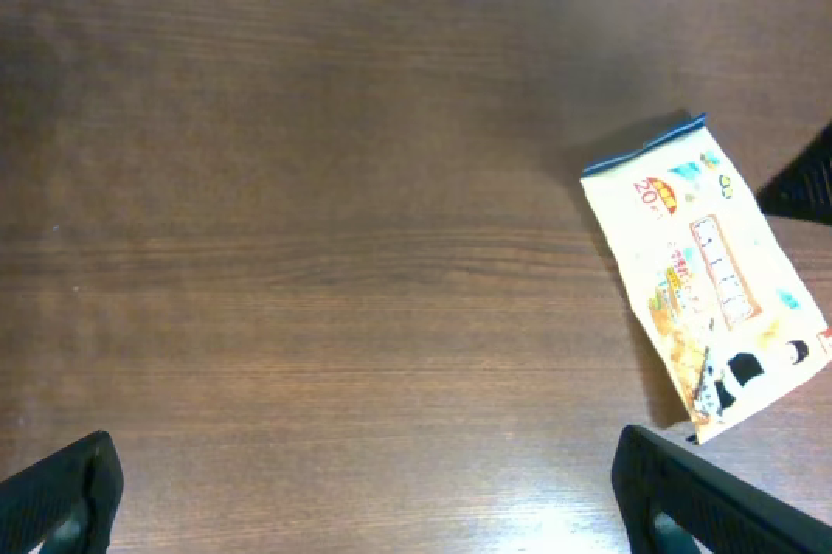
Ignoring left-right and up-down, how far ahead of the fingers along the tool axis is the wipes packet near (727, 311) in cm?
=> 26.3 centimetres
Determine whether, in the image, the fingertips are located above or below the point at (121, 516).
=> above
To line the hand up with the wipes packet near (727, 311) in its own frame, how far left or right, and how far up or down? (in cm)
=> 27.3 centimetres to the right; 11.7 centimetres down
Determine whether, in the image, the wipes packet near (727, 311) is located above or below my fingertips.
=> above
